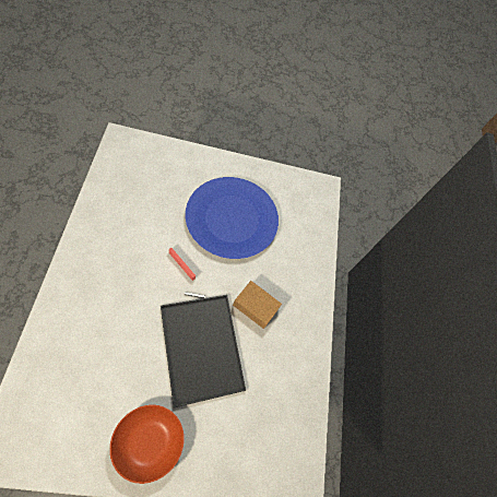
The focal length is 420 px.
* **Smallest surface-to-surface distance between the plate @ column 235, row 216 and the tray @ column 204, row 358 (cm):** 9.7
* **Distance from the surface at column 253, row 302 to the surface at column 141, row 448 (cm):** 39.7
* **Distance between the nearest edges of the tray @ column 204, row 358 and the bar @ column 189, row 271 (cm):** 5.4
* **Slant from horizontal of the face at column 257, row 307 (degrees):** 1
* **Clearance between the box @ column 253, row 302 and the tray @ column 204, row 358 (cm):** 0.9
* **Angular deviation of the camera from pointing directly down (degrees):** 26
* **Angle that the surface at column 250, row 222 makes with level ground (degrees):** 0
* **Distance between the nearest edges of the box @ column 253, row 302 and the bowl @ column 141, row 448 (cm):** 28.0
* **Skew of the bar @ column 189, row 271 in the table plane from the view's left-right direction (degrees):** 49
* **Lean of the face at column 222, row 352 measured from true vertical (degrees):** 90
